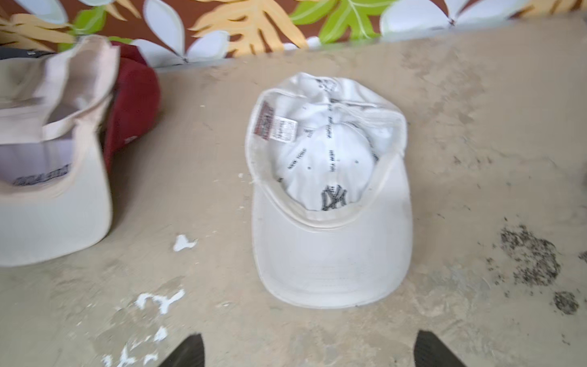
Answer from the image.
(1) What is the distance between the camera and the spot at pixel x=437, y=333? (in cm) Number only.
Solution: 23.9
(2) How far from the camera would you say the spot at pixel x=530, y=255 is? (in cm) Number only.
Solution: 25.1
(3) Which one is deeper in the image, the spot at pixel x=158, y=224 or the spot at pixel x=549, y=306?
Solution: spot at pixel x=158, y=224
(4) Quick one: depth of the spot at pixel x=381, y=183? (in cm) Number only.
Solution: 28.7
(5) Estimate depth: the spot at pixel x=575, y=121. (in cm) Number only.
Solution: 30.6
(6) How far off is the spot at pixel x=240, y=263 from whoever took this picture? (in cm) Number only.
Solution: 31.9
